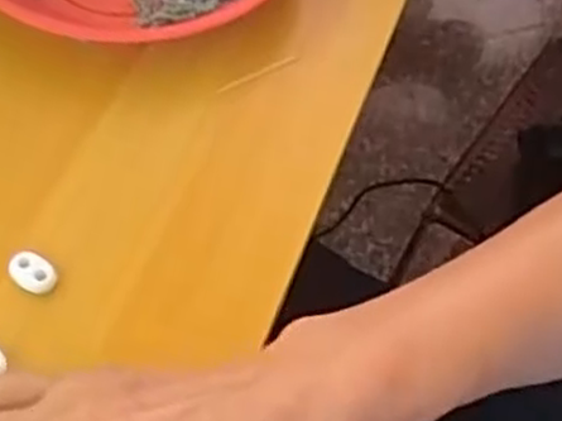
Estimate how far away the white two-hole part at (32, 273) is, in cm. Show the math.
Edges: (7, 273), (57, 273)
True span ≈ 2.2 cm
Span in pixels = 57 − 7 = 50 px
Focal length ≈ 880 px
Distance = focal length × true span / span in pixels = 880 × 2.2 / 50 = 38.7 cm
